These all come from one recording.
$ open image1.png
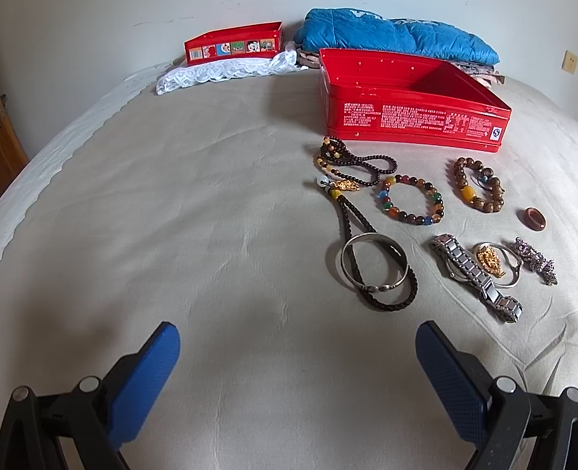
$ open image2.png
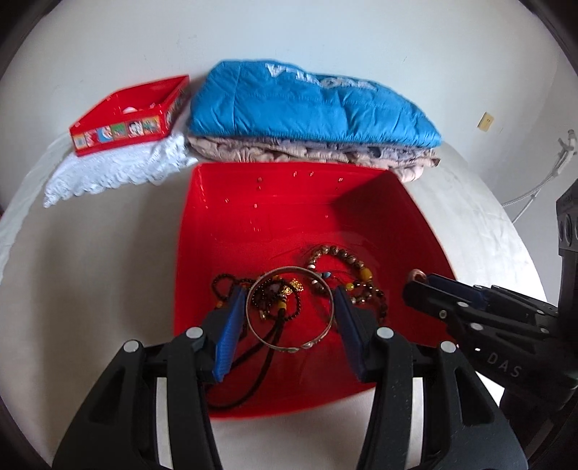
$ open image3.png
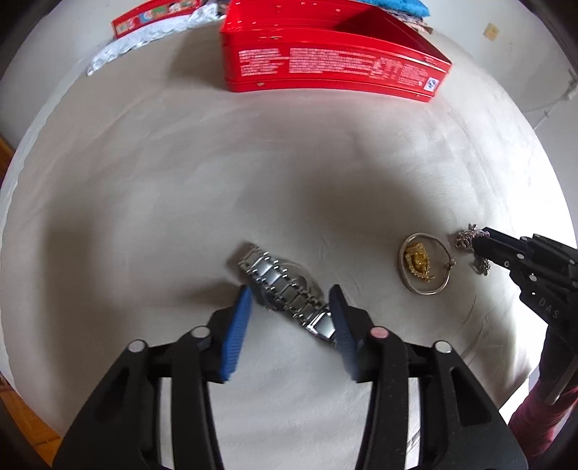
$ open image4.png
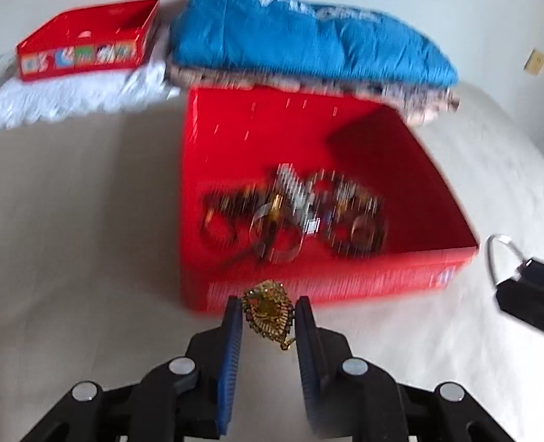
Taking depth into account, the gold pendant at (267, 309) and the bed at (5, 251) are 10.8 inches apart.
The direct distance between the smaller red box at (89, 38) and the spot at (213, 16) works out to 7.5 inches.
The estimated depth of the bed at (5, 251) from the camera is 9.0 inches.
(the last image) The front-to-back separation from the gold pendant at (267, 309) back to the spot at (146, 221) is 6.2 inches.
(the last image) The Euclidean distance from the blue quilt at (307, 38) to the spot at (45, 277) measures 17.4 inches.
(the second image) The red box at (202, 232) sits 9.4 inches from the camera.
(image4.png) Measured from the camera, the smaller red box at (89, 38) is 14.5 inches away.
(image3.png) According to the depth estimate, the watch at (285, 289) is 4.9 inches from the camera.
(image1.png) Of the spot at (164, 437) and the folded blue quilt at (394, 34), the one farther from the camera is the folded blue quilt at (394, 34).
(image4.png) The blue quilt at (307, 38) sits 16.2 inches from the camera.
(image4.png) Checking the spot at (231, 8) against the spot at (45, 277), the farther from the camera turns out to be the spot at (231, 8).
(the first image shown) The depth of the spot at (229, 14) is 26.5 inches.
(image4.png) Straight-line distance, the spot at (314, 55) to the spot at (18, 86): 18.6 inches.
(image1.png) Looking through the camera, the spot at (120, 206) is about 10.7 inches away.
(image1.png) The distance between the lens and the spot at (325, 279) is 7.8 inches.
